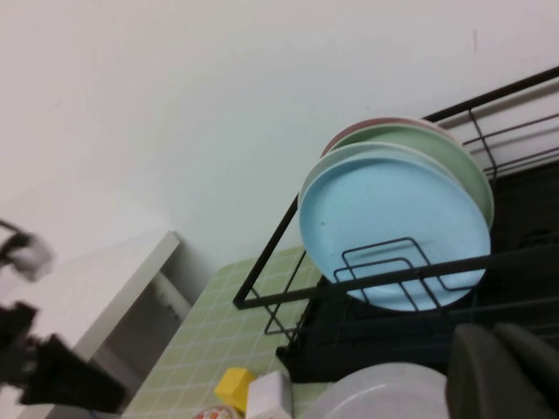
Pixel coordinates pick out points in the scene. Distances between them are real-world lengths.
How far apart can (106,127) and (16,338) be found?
0.600m

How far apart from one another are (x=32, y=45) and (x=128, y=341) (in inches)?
29.16

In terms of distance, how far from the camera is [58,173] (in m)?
1.045

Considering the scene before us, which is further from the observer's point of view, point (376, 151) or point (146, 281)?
point (146, 281)

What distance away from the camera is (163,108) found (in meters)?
0.844

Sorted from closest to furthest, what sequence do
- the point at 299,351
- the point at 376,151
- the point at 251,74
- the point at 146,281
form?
the point at 376,151
the point at 299,351
the point at 251,74
the point at 146,281

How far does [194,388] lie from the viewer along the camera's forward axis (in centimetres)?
71.8

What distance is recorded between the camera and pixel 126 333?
1.300m

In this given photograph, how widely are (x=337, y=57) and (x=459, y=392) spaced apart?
62.8 centimetres

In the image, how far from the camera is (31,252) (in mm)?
441

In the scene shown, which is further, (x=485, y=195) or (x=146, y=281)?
(x=146, y=281)

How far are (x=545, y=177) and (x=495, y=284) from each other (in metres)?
0.180

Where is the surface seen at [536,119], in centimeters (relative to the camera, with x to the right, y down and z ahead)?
(30.8, -12.2, 63.7)

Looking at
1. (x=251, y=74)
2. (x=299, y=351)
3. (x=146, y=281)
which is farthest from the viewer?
(x=146, y=281)

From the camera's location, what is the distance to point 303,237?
582 mm

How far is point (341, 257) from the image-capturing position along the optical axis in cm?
58.4

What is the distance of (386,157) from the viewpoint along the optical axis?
0.488 metres

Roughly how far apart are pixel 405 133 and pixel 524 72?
20.3cm

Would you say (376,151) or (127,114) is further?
(127,114)

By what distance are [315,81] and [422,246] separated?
0.296m

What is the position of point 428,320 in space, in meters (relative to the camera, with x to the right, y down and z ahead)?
(0.147, 0.097, 0.519)

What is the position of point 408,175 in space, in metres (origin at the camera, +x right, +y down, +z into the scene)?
(0.123, -0.043, 0.500)

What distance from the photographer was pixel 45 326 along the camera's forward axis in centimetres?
100.3
